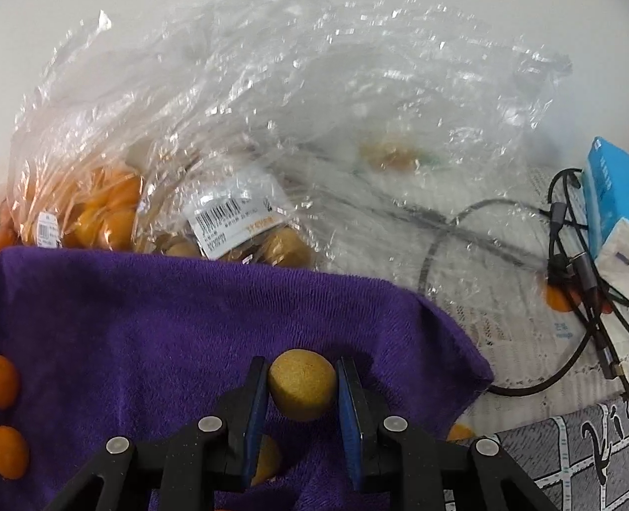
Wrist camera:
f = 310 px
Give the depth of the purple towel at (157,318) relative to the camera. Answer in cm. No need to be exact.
15 centimetres.

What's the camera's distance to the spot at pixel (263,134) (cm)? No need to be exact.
16 centimetres.

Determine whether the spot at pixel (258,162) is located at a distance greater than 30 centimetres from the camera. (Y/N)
N.

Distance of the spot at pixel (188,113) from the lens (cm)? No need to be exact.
18 centimetres.

